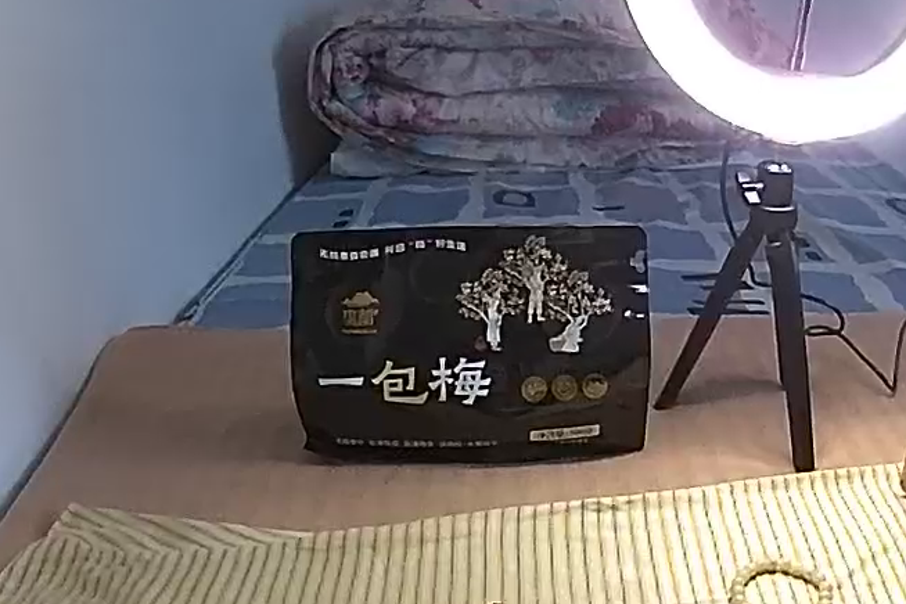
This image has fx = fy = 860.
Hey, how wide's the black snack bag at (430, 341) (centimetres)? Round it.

15 centimetres.

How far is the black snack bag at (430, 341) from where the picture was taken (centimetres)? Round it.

55 centimetres.

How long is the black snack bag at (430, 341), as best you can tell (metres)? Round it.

0.23 metres.

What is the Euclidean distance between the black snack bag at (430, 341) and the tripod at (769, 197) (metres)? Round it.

0.24 metres.

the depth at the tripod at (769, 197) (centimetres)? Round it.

53 centimetres.

